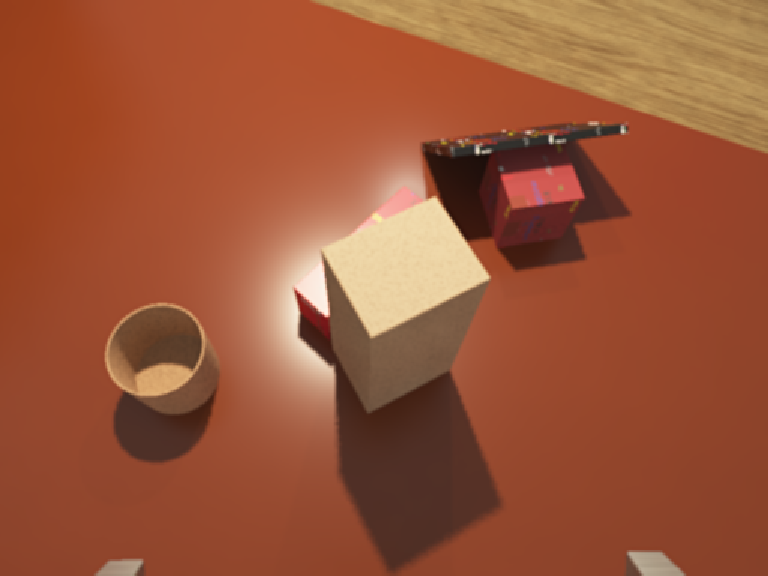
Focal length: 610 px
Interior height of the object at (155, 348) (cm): 7
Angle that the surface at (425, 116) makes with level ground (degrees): 0
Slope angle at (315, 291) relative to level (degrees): 1
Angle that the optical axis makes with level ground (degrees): 65
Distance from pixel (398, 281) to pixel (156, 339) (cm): 29
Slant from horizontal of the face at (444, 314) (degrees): 90
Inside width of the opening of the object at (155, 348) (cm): 8
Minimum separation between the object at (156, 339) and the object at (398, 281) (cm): 11
